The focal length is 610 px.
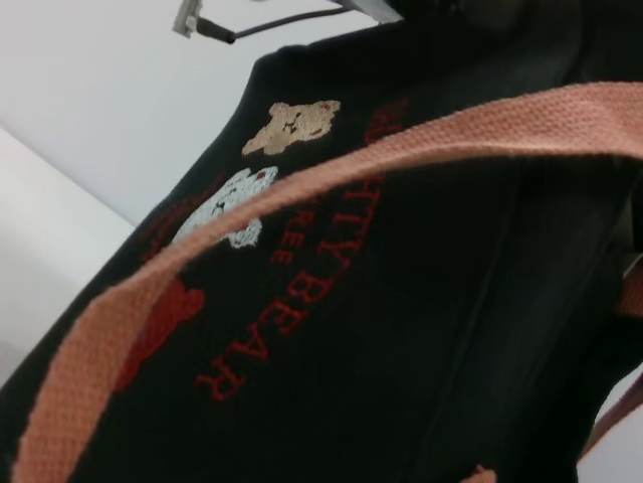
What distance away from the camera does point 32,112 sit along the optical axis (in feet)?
2.458

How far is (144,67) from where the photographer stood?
2.581 feet

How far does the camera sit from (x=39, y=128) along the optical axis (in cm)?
76.3

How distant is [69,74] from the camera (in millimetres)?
749

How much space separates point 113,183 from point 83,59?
0.571 ft

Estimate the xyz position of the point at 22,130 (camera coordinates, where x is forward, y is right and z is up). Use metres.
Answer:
(0.754, -0.375, 0.138)

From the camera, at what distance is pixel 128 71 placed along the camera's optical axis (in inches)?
30.66

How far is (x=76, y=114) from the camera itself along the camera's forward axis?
777 mm

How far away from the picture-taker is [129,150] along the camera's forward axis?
2.738 feet

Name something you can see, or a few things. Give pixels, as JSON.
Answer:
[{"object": "strap", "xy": [302, 192]}]

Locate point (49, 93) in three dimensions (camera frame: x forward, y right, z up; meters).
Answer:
(0.749, -0.339, 0.182)

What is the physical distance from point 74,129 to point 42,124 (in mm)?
38

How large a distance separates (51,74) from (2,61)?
54 millimetres

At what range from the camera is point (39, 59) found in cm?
72.3

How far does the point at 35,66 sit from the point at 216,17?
0.742 ft
